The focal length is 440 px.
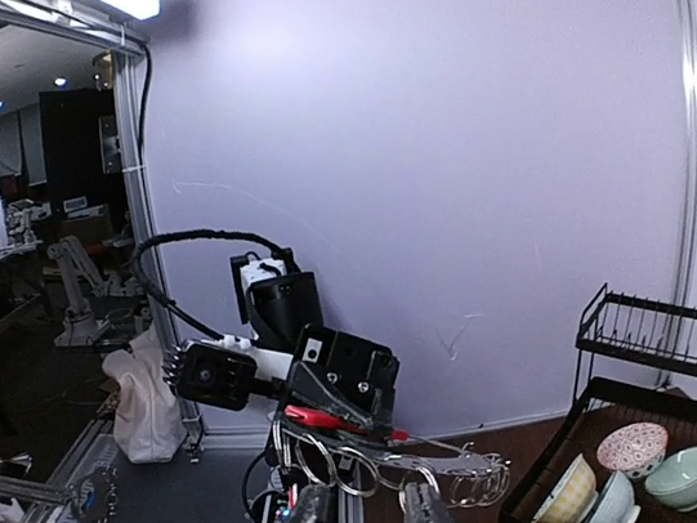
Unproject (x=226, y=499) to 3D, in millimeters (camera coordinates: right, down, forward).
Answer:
(-204, 389, 628)

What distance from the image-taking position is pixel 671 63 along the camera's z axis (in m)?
0.615

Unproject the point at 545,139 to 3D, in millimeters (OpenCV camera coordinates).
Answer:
(330, -206, 665)

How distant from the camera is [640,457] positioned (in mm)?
492

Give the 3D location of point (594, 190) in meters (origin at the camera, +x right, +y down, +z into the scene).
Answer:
(0.438, -0.129, 0.690)

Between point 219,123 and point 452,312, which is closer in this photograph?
point 219,123

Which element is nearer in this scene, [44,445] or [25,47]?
[44,445]

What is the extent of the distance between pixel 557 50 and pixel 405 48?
262 mm

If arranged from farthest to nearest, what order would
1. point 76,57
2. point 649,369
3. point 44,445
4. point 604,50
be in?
point 76,57 > point 44,445 > point 649,369 > point 604,50

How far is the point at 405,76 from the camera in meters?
0.636

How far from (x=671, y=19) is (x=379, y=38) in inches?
22.90

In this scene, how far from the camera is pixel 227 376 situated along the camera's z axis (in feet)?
0.811

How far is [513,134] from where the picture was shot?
0.663 m

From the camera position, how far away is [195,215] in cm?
69.3

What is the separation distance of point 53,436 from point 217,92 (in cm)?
224.1

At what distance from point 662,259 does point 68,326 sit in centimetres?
158.9

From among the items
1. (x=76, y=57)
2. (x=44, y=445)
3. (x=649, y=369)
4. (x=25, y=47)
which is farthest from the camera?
(x=76, y=57)

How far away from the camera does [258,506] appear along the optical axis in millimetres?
612

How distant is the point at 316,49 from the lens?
2.037 feet

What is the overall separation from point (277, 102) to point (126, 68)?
0.260 metres

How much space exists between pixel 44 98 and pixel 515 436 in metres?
1.033

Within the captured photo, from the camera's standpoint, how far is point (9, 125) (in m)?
3.716
